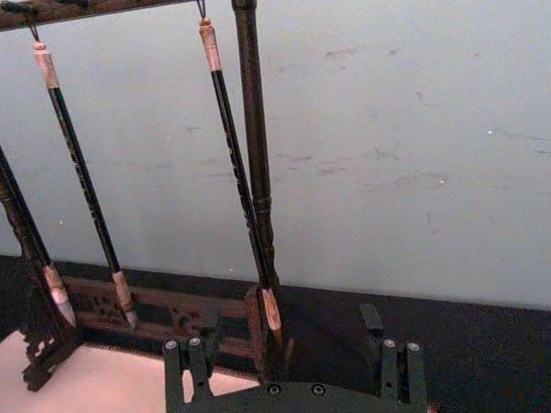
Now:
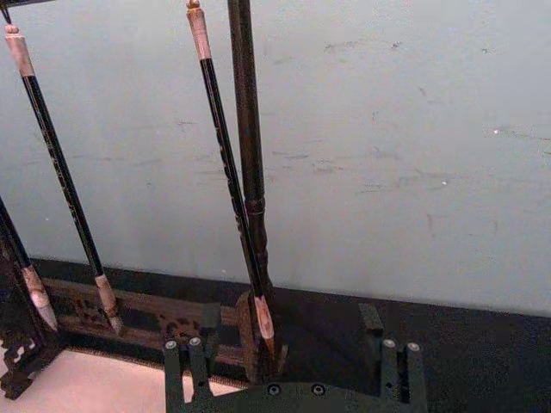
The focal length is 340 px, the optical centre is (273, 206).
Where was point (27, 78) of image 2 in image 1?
[52, 90]
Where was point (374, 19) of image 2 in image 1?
[371, 27]
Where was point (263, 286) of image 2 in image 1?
[270, 279]
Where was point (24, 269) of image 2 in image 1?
[45, 267]
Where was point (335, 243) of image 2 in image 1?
[338, 241]
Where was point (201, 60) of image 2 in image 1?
[212, 72]
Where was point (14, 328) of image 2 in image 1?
[35, 323]
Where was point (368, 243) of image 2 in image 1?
[370, 241]
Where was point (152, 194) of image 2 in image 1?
[162, 197]
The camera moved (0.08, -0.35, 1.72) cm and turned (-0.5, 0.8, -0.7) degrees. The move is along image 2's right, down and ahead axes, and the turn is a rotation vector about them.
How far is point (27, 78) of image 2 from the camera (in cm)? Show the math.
Match in image 1: (52, 90)
Lens distortion: small
Without the rotation = (52, 90) rotated by (0.5, -0.8, 0.7) degrees = (46, 83)
Shift in x = 46 − 27 = 19 px
Pixels from centre = 46 − 273 = -227 px
Depth = (focal length × move right − pixels from centre × move ahead) / shift = (340 × 0.08 − (-227) × 1.72) / 19 = (27.2 − (-390.44)) / 19 = 417.64 / 19 = 22.0 cm
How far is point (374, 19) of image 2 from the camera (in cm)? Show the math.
Match in image 1: (371, 27)
Lens distortion: small
Without the rotation = (371, 27) rotated by (0.5, -0.8, 0.7) degrees = (369, 25)
Shift in y = 25 − 19 = 6 px, too small to triangulate
Depth by eye ≈ 29.1 cm
